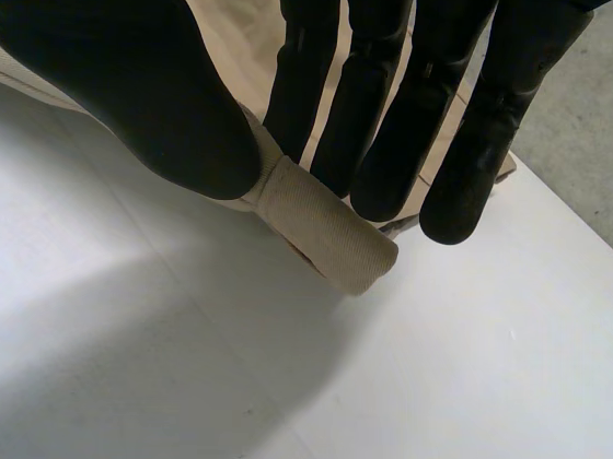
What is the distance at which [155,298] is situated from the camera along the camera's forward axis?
6.74 inches

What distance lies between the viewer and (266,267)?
0.689 ft

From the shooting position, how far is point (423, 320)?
248 millimetres

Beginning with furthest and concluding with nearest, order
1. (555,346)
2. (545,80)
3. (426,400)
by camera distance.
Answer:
(545,80) > (555,346) > (426,400)

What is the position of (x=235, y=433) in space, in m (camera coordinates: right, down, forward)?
(-0.025, 0.074, 0.155)

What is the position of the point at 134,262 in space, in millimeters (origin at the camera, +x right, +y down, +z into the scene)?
(-70, 14, 176)

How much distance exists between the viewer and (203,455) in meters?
0.145

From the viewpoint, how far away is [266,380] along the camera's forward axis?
17.4 cm

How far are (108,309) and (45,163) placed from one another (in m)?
0.072

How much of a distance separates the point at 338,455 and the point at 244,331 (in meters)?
0.062

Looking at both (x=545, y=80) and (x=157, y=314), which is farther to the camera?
(x=545, y=80)

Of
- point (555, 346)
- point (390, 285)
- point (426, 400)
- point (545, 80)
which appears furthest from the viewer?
point (545, 80)

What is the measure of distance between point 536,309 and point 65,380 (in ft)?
1.048

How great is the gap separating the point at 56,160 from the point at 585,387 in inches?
13.78

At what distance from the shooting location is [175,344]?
0.537 ft

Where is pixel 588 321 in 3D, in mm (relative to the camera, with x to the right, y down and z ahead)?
(245, 80, 366)

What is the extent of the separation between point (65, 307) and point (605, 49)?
0.611 meters

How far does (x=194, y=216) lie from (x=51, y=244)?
0.200 ft

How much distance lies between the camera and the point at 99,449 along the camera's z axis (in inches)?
5.20

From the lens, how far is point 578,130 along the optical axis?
540 mm

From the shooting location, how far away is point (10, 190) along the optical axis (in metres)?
0.168

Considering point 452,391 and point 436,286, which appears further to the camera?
point 436,286

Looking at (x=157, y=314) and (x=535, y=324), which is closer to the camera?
(x=157, y=314)
